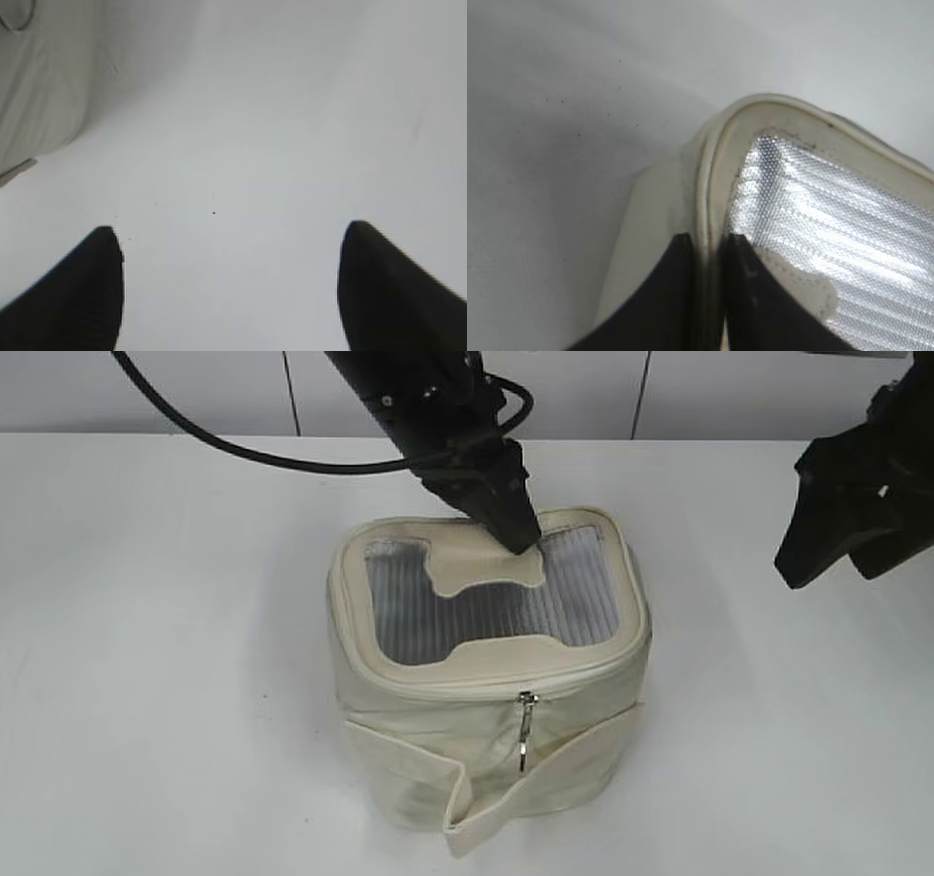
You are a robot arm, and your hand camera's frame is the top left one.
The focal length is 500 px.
Prompt: depth from camera for the surface at (416, 175)
Answer in centimetres. Leave out the unit.
Response: 24.2

Prompt: What distance is the surface at (400, 97) from the camera at? Answer in centimetres. Leave out the unit.
Response: 23.2

Prompt: Estimate the extra distance from the camera to the surface at (140, 165) compared with the surface at (350, 90). Answer in centimetres. Leave out the unit.
Response: 3.6

Prompt: how far the surface at (25, 79) from the surface at (416, 175)
Answer in centimetres. Leave out the unit.
Response: 18.1

Prompt: Need the closer of the surface at (25, 79) and the surface at (304, 334) to the camera.
Response: surface at (25, 79)

